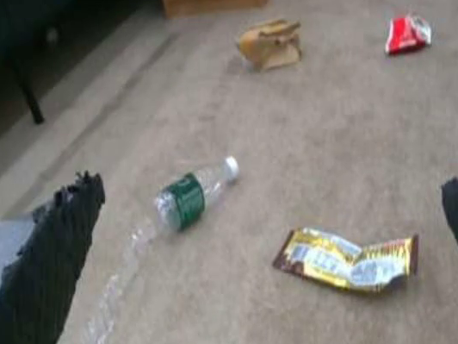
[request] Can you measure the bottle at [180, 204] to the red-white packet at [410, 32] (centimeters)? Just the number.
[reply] 72.2
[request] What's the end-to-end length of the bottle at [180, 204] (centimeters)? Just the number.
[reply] 17.3
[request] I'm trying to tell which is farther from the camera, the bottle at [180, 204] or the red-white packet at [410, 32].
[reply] red-white packet
